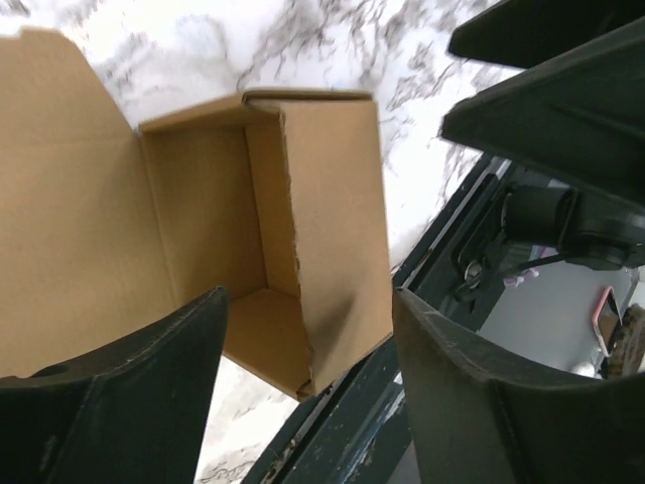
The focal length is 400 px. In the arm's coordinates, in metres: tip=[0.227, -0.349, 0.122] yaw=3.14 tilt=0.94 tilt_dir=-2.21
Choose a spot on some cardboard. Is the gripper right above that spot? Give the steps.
Cardboard: pixel (247, 192)
Where the gripper would land: (308, 296)
Error right in the picture ≈ 0.031 m, after correcting for the viewing angle (in raw pixels, the point is left of the landing spot)
Error up in the picture ≈ 0.036 m
Picture right, in the arm's axes = (cos(yaw), sin(yaw)) = (cos(3.14), sin(3.14)) = (-1.000, 0.002)
Picture up, in the arm's axes = (-sin(yaw), cos(yaw)) = (-0.002, -1.000)
Move = error right × picture right + error up × picture up = 0.031 × (-1.000, 0.002) + 0.036 × (-0.002, -1.000) = (-0.031, -0.036) m
Goal = tip + move = (0.227, -0.349) + (-0.031, -0.036) = (0.196, -0.385) m
Distance to move = √((-0.031)² + (-0.036)²) = 0.048 m
Lined up (within 0.02 m)? 0.048 ≥ 0.02, so no
